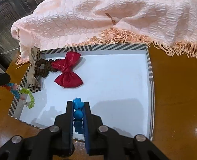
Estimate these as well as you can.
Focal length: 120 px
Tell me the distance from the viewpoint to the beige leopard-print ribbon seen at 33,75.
11.6 inches

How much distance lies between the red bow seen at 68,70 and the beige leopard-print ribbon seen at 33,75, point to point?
3.9 inches

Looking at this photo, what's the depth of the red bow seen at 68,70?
11.9 inches

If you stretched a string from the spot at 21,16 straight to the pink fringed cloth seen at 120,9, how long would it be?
29.1 inches

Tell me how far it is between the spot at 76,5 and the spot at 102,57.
7.7 inches

